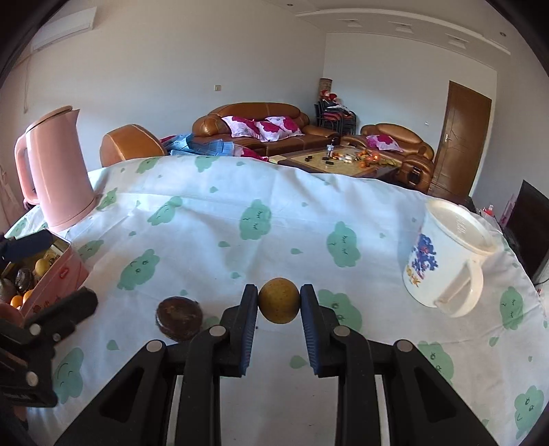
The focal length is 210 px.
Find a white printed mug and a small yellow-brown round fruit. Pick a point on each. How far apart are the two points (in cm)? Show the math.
White printed mug: pixel (443, 276), depth ≈ 15.7 cm
Small yellow-brown round fruit: pixel (279, 294), depth ≈ 11.4 cm
Offset across the image ≈ 16.2 cm
Depth offset = 15.7 - 11.4 = 4.3 cm
Straight-line distance = √(offset across the image² + depth offset²) = √(16.2² + 4.3²) = 16.8 cm
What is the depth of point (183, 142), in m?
1.169
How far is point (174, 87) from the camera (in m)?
1.826
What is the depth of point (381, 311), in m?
0.183
